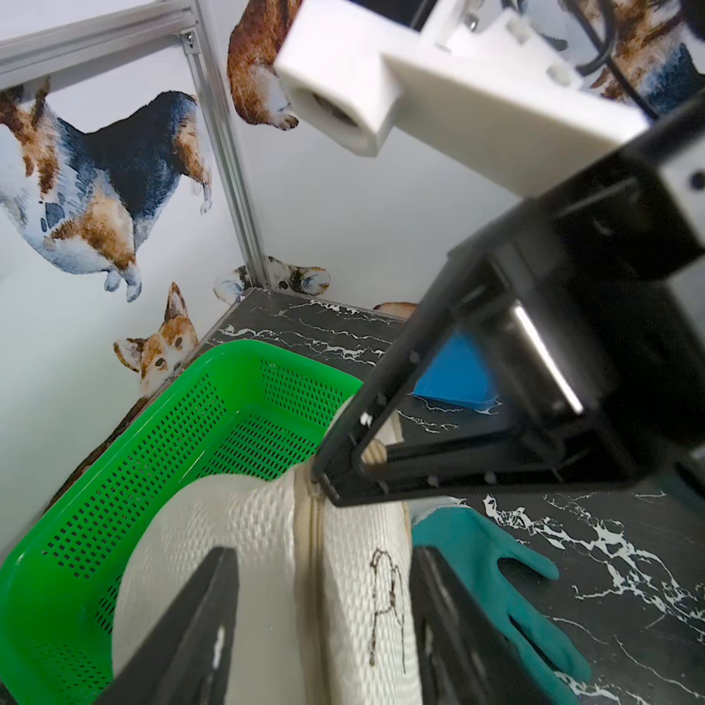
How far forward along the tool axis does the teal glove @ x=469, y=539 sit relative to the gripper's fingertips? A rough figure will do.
22 centimetres
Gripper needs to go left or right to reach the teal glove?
right
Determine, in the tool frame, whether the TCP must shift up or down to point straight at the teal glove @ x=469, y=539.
down
